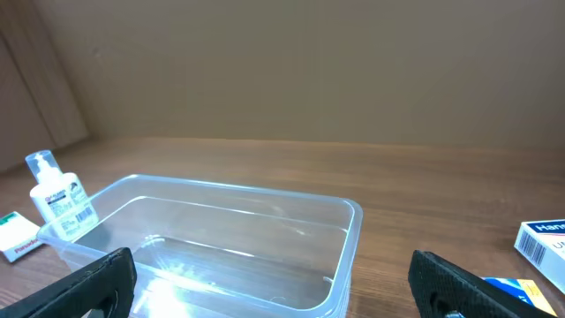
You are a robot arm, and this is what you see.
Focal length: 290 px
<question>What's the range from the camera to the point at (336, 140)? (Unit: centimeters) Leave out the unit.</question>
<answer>63.2</answer>
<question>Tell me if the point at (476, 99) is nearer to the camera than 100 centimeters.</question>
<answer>yes</answer>
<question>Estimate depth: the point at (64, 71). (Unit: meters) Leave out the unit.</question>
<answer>0.896</answer>
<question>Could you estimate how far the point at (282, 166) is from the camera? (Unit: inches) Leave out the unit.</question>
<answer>22.4</answer>
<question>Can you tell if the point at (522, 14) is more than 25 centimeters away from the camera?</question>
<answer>yes</answer>
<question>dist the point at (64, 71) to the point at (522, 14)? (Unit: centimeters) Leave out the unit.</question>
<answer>114.2</answer>
